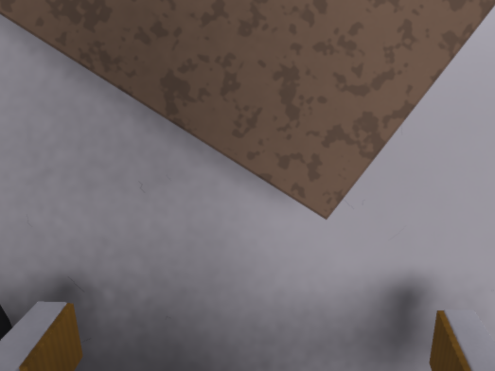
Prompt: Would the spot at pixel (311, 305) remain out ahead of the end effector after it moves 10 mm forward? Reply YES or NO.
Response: YES

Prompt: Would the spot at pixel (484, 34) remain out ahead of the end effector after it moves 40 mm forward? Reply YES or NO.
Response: NO

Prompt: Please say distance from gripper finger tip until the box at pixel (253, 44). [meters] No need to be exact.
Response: 0.07 m

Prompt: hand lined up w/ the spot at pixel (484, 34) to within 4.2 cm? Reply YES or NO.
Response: NO

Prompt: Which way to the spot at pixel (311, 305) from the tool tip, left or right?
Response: right

